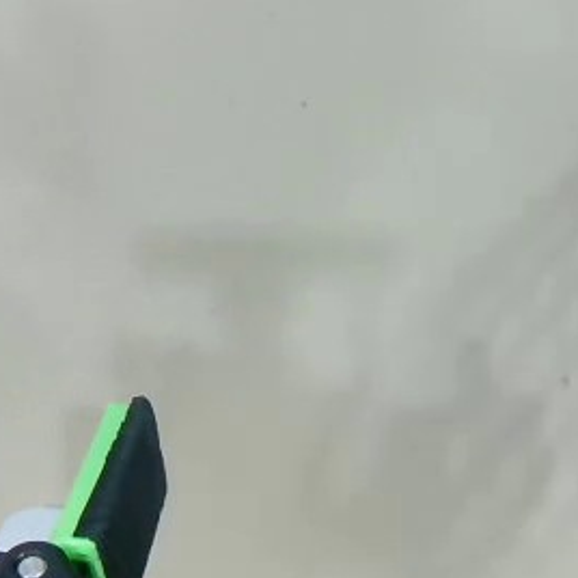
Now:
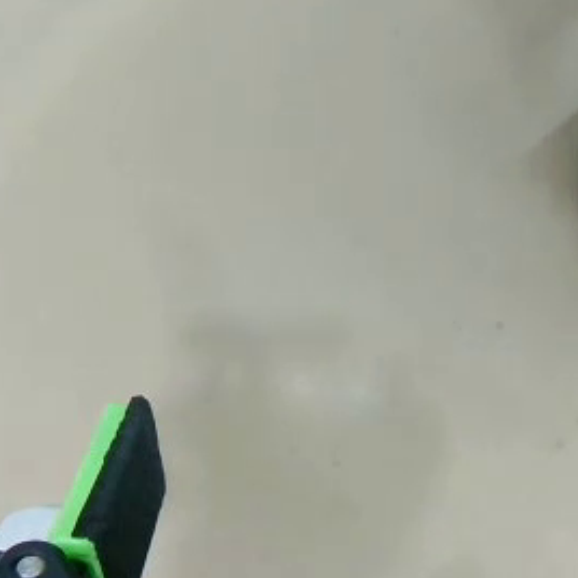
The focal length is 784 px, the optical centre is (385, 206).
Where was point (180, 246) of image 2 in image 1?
[69, 286]
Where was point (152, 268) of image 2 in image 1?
[24, 329]
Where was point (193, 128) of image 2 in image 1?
[79, 68]
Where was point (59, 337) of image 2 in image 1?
out of view
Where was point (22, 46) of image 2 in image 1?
out of view
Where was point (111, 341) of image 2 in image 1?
out of view
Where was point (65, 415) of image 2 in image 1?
out of view
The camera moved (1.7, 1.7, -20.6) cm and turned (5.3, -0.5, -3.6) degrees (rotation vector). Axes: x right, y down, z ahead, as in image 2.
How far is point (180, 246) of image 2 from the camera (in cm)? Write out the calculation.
In image 1: (69, 286)
Lens distortion: too large to triangulate
Depth ≈ 43.7 cm
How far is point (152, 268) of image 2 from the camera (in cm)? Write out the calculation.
In image 1: (24, 329)
Lens distortion: too large to triangulate
Depth ≈ 43.2 cm
